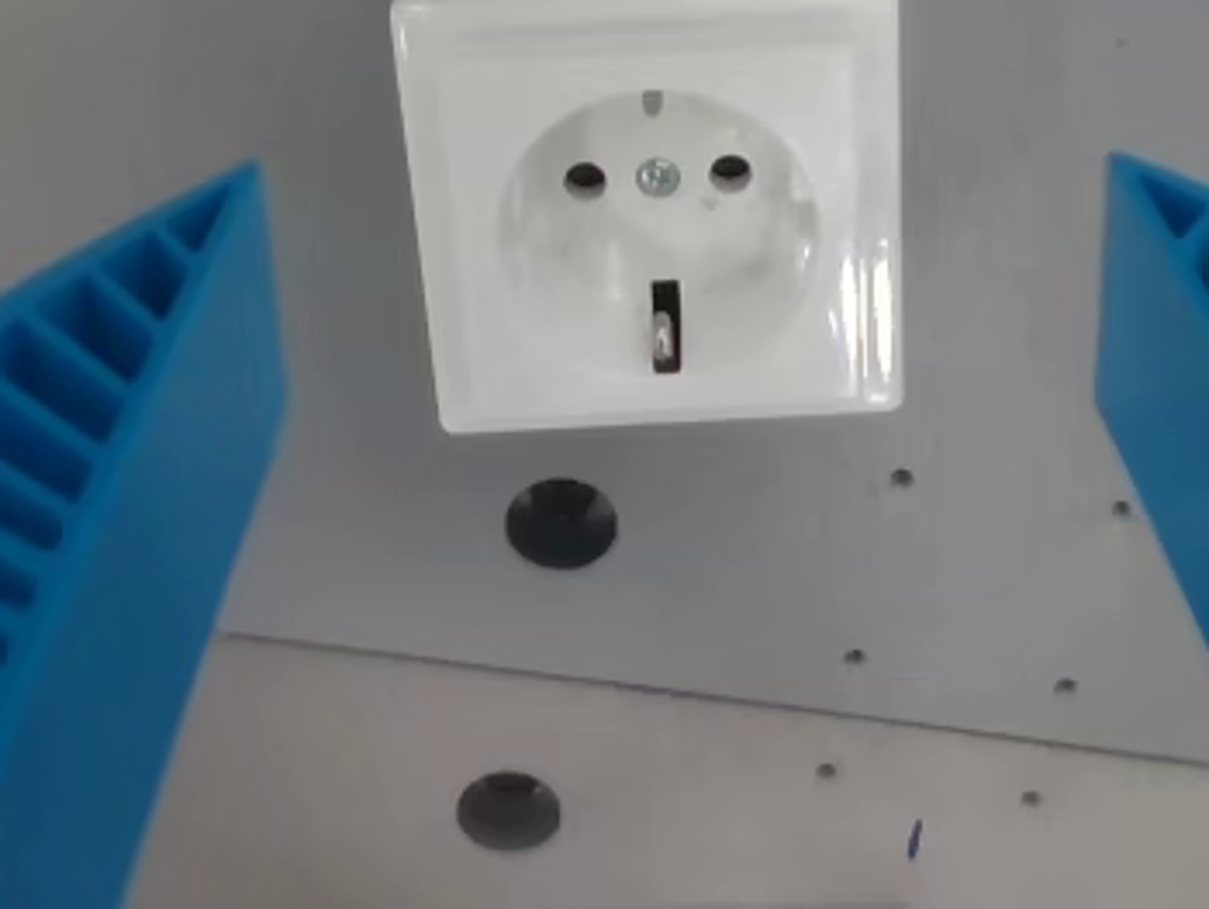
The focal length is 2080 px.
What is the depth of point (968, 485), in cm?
33.5
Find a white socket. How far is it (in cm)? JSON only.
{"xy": [651, 60], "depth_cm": 25.1}
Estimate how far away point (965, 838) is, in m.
0.367
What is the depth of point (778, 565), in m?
0.341
